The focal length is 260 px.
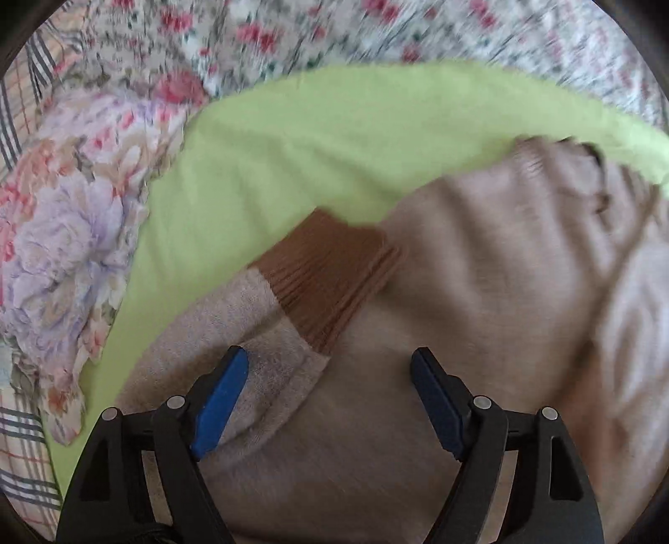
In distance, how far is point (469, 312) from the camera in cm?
11.4

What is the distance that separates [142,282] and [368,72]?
0.317 metres

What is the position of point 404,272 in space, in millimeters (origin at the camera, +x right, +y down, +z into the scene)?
(39, -6, 132)

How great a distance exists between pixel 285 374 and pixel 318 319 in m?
0.032

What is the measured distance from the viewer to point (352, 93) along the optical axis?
211 mm

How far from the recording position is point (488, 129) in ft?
0.594

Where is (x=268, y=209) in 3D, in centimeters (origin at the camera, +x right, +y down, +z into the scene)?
(-4.7, -5.6, 18.5)

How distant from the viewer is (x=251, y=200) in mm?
191

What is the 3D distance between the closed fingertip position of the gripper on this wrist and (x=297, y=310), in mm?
27

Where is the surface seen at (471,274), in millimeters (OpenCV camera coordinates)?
(73, -5, 120)

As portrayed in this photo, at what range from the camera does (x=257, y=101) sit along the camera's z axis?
229 millimetres

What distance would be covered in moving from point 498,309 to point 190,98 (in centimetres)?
39.7

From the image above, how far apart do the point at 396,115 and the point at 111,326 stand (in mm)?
330

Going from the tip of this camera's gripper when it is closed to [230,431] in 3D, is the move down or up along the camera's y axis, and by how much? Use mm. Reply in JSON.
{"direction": "down", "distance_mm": 37}

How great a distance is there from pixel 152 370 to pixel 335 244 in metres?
0.121

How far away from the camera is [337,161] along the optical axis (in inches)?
7.46

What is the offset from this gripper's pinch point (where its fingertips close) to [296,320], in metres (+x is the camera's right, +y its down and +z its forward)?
(-0.017, -0.016, -0.002)

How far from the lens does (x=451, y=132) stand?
0.185 meters

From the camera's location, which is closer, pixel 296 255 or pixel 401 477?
pixel 401 477

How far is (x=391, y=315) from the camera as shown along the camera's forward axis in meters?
0.129

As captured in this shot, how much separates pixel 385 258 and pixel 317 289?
0.128 feet

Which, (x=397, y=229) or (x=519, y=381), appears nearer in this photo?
(x=519, y=381)

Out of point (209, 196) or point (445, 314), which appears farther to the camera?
point (209, 196)

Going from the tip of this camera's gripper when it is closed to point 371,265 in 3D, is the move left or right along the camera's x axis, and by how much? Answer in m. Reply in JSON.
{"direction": "right", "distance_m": 0.022}

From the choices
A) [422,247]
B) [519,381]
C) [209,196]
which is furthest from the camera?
[209,196]

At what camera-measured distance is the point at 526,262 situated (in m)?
0.118

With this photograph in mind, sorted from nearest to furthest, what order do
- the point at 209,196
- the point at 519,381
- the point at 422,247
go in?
the point at 519,381, the point at 422,247, the point at 209,196
